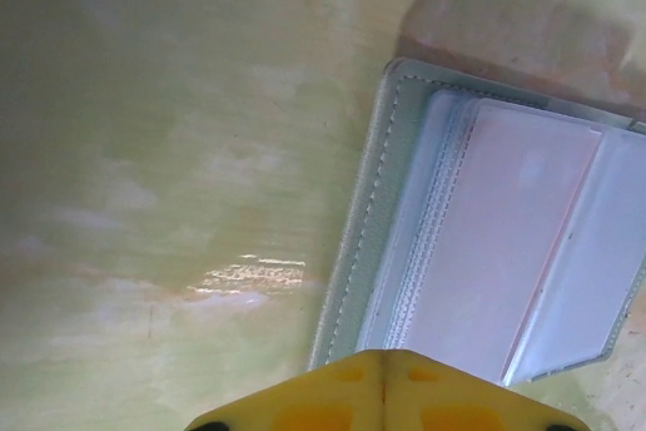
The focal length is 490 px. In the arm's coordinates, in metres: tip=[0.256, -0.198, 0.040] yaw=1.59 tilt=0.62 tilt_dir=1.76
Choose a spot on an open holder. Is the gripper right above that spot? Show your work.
Open holder: pixel (517, 228)
Going straight down, the gripper lands at: (316, 274)
Error right in the image: about 0.057 m
Error up in the image: about 0.001 m
Image right, in the arm's axes = (cos(yaw), sin(yaw)) = (cos(1.59), sin(1.59)) = (-0.019, 1.000)
Image up, in the arm's axes = (-sin(yaw), cos(yaw)) = (-1.000, -0.019)
Move = error right * image right + error up * image up = 0.057 * (-0.019, 1.000) + 0.001 * (-1.000, -0.019) = (-0.002, 0.057) m
New position = tip + move = (0.256, -0.198) + (-0.002, 0.057) = (0.254, -0.141) m
Length of the move = sqrt((-0.002)^2 + 0.057^2) = 0.057 m
Lined up (within 0.02 m)? 0.057 >= 0.02, so no
